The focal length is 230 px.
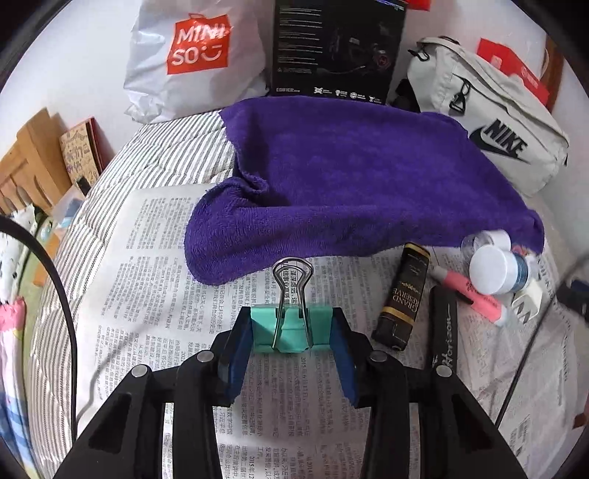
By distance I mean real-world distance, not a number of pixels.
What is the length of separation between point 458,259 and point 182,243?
8.68 inches

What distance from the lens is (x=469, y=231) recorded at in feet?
0.464

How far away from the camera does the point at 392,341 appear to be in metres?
0.111

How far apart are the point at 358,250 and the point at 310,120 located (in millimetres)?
190

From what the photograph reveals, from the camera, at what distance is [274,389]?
0.333ft

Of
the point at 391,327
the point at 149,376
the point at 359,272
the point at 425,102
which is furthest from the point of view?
the point at 425,102

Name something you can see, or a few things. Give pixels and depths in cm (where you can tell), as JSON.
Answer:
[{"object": "white-capped blue bottle", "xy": [497, 269]}, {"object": "purple towel", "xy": [350, 184], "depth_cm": 18.5}, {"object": "black-and-gold box", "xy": [403, 295], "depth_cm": 12.5}, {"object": "black box", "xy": [335, 48]}, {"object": "white Miniso bag", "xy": [195, 55]}, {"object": "black cable", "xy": [63, 287]}]

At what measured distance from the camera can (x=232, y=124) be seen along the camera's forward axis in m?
0.194

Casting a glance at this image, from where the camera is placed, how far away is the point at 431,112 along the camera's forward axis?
262mm

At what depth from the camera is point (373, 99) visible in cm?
31.7

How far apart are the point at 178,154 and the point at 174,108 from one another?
12.3 centimetres

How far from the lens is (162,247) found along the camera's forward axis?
14.5cm

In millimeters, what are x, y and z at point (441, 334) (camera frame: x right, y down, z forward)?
(91, 47, 109)

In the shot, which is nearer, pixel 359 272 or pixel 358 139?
pixel 359 272

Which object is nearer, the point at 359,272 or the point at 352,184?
the point at 359,272

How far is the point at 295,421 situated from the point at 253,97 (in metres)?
0.412

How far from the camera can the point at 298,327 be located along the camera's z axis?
10.7cm

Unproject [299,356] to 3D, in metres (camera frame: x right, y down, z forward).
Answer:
(0.004, 0.054, 0.112)
